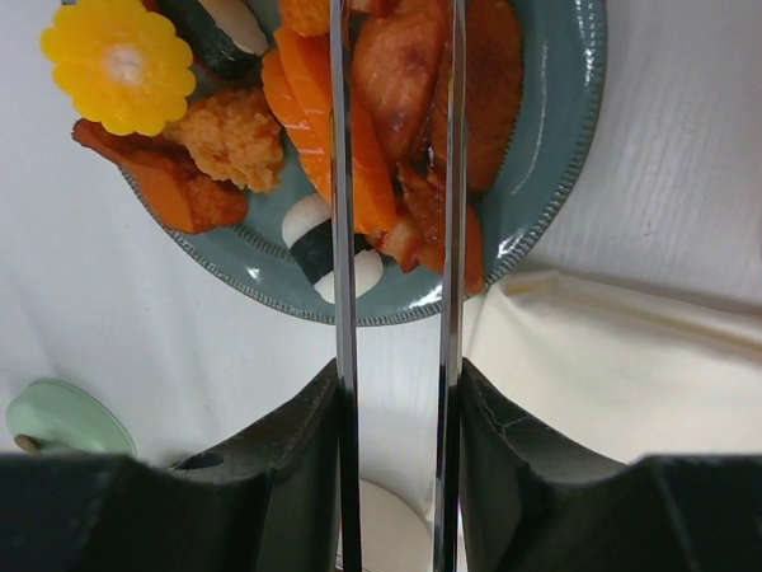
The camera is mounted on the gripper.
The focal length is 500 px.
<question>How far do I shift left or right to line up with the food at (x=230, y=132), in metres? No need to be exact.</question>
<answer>Left: 0.07 metres</answer>
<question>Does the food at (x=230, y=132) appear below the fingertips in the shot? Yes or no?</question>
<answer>No</answer>
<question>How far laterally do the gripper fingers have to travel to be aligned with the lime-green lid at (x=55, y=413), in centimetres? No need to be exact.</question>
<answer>Left: 27 centimetres</answer>
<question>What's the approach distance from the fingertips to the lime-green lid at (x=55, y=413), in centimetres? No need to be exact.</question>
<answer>Around 9 centimetres</answer>
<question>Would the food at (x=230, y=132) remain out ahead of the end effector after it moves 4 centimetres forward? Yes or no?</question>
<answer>Yes</answer>
